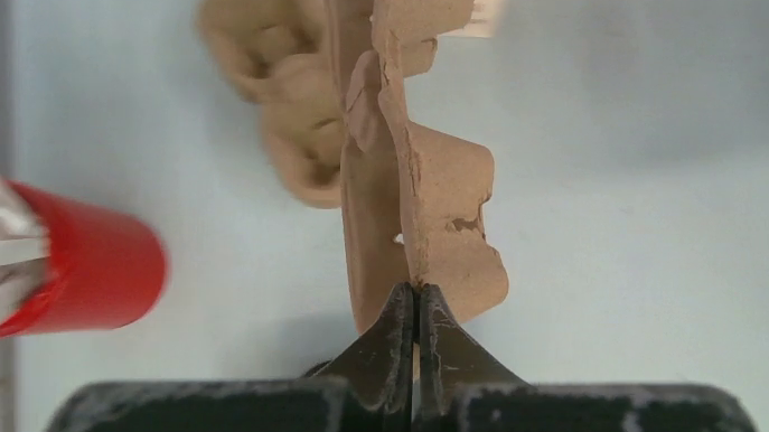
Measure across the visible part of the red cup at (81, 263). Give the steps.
Real size ≈ 9.4 cm
Opposite edges: (71, 330), (91, 205)
Apparent size = √((91 − 71)² + (330 − 205)²) = 127 px
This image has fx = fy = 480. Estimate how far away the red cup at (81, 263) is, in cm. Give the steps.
Depth = focal length × real size / apparent size = 480 × 9.4 / 127 = 35.5 cm
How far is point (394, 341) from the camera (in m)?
0.10
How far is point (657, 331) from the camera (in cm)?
45.3
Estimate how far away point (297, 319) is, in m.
0.44
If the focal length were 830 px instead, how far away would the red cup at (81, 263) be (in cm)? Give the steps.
Depth = focal length × real size / apparent size = 830 × 9.4 / 127 = 61.4 cm
